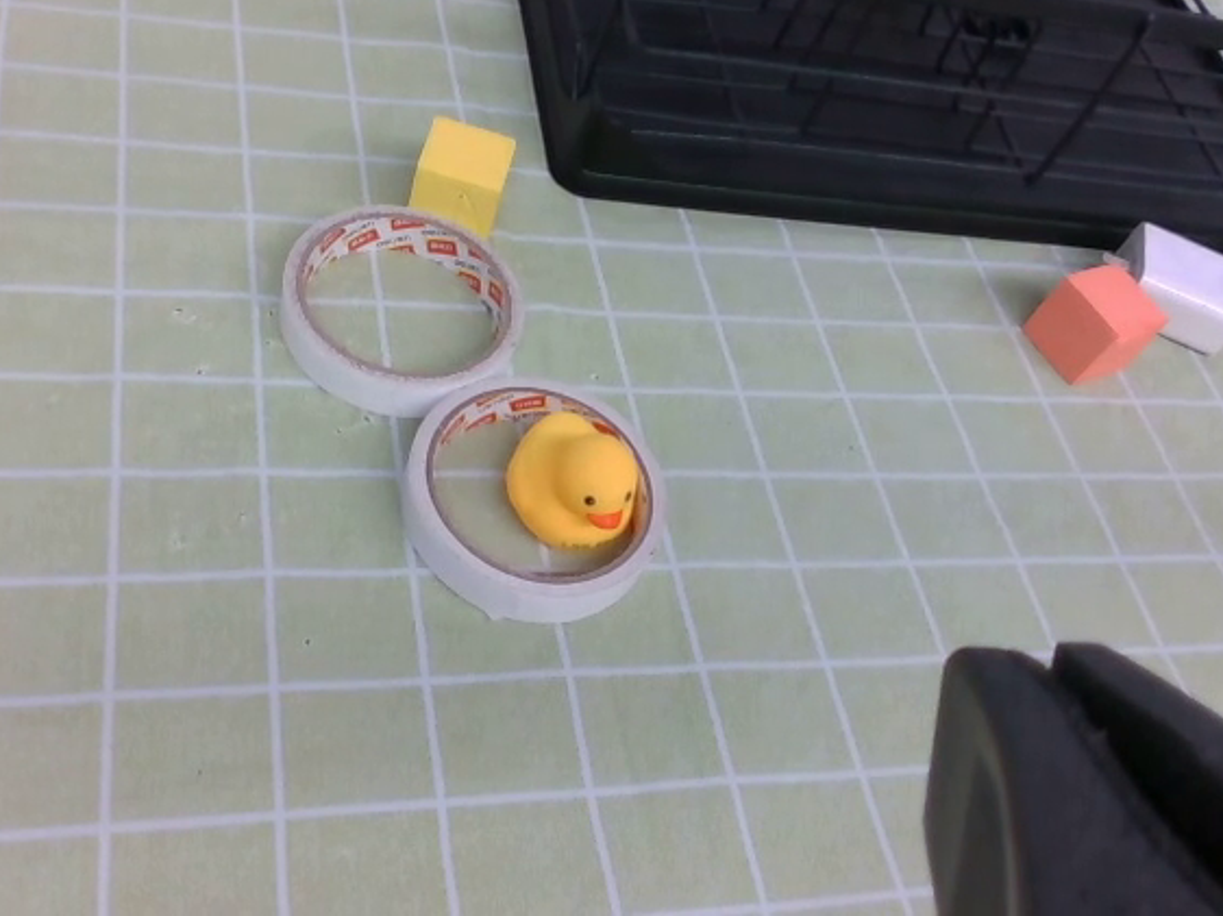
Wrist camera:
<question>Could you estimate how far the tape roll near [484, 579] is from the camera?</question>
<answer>17.2 inches</answer>
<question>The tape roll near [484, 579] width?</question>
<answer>3.7 inches</answer>
